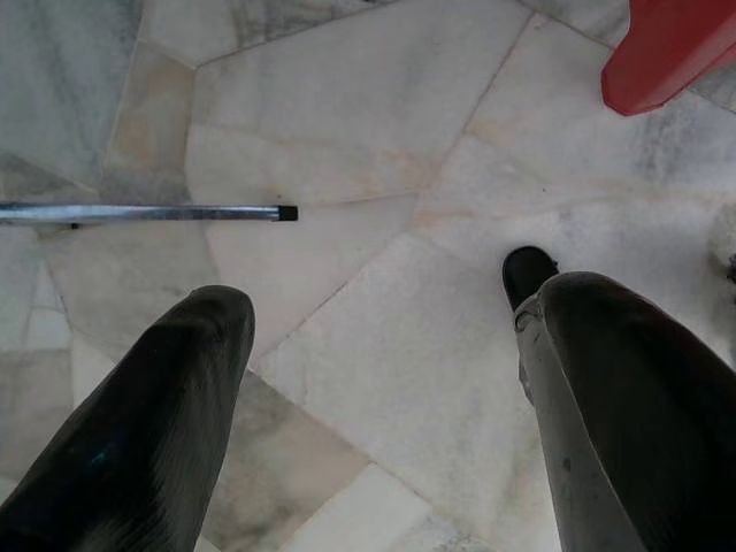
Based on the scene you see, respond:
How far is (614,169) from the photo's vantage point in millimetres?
583

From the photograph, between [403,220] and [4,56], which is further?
[4,56]

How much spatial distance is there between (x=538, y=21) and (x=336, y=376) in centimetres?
53.9

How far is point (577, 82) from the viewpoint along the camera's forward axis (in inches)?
22.84

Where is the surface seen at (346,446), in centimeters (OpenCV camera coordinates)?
(-4.3, 25.6, 68.6)

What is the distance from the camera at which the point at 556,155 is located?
0.593 m

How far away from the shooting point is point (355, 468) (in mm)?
686

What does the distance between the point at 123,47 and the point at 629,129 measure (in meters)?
0.726

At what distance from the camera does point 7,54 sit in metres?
0.764

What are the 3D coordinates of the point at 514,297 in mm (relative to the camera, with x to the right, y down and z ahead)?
(172, 31, 584)

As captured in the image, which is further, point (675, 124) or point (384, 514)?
point (384, 514)

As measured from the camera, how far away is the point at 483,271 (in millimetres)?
623

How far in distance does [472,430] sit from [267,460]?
316 millimetres

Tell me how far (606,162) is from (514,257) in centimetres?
16.0

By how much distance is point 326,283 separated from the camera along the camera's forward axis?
0.670 m

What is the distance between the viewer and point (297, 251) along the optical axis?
26.57 inches

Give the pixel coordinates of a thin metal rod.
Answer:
[144, 212]

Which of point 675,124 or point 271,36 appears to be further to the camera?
point 271,36

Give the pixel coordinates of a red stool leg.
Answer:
(673,52)
